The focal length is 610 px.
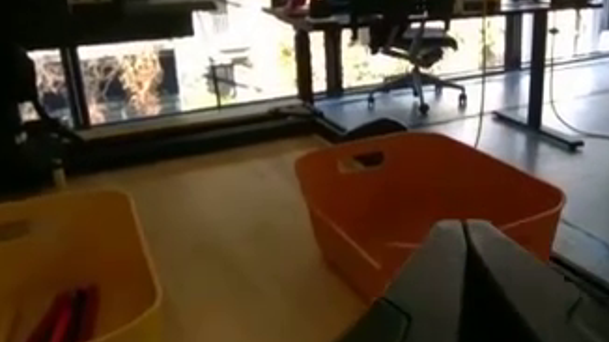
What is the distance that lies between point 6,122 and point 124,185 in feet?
0.463

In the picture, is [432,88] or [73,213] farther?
[432,88]

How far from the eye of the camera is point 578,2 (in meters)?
2.882

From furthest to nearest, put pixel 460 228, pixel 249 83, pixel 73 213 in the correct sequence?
pixel 249 83 → pixel 73 213 → pixel 460 228

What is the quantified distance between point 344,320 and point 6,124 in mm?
471

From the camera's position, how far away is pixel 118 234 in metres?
0.477

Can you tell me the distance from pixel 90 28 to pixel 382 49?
3.325 metres

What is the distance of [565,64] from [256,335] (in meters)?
4.878

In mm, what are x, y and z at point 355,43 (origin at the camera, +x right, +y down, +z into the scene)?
(335, -806, 3810)

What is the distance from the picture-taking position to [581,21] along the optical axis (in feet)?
15.301

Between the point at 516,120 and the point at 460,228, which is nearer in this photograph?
the point at 460,228

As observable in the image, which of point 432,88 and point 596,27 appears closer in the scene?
point 432,88

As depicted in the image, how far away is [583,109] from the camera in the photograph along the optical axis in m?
3.650

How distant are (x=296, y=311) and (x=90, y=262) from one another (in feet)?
0.515

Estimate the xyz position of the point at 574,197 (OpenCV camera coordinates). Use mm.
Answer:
(1174, 117, 2491)

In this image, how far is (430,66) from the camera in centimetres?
401.3

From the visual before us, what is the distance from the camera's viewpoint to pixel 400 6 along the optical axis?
2.574m

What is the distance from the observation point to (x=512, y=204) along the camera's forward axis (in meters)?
0.455

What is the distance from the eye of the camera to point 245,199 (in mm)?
640

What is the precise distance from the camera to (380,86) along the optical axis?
3.979 meters

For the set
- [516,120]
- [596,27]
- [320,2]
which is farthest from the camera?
[596,27]

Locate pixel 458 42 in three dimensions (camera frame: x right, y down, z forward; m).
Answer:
(1.037, -0.866, 3.927)

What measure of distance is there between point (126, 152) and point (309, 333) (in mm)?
428
